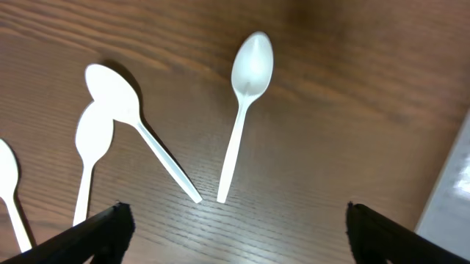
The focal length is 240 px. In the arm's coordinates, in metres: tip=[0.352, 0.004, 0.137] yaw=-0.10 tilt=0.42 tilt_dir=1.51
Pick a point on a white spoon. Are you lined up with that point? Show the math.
White spoon: at (9, 167)
Spot straight below the gripper: (238, 160)
Gap right in the image: about -0.242 m
Gap up in the image: about -0.011 m
Image right, in the arm's axes = (cos(yaw), sin(yaw)) = (cos(-0.10), sin(-0.10)) = (0.995, -0.100)
Image up, in the arm's axes = (-sin(yaw), cos(yaw)) = (0.100, 0.995)
Move = gap right * image right + gap up * image up = -0.242 * (0.995, -0.100) + (-0.011) * (0.100, 0.995) = (-0.242, 0.013) m
Target = tip + move = (0.352, 0.004) + (-0.242, 0.013) = (0.110, 0.017) m
Distance to move = sqrt((-0.242)^2 + 0.013^2) = 0.242 m
Lined up (within 0.02 m)? 0.242 >= 0.02, so no
